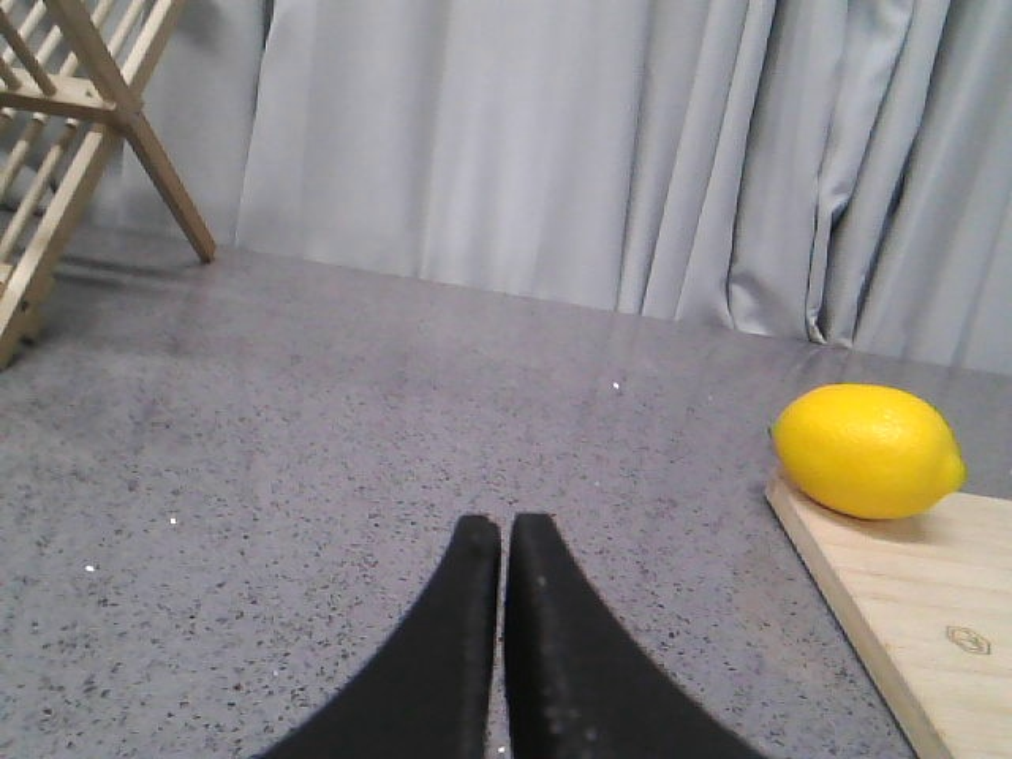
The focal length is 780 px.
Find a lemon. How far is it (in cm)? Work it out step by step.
Pixel: (870, 451)
Edges: (868, 385), (868, 517)
Size in the image = 517 − 385 = 132 px
Actual size ≈ 6.5 cm
Depth = focal length × actual size ÷ size in the image = 780 × 6.5 ÷ 132 = 38.4 cm
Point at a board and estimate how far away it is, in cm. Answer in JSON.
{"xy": [914, 589], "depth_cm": 34.7}
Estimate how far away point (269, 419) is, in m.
0.446
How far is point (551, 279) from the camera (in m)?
0.766
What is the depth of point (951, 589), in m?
0.352
